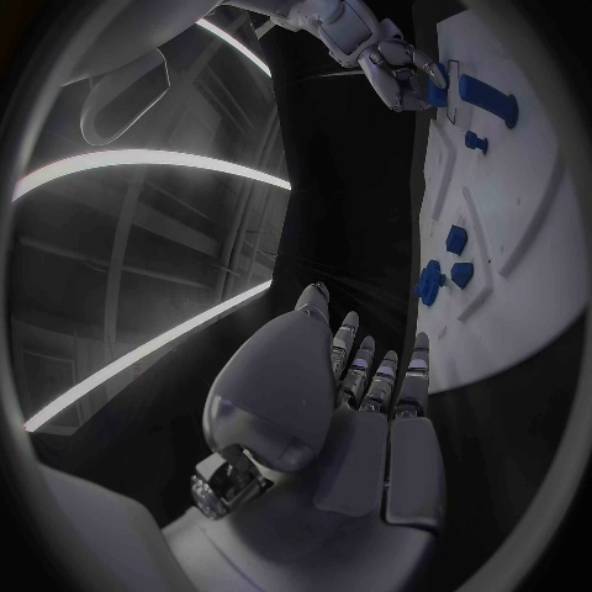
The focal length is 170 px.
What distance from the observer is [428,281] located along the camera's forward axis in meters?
0.17
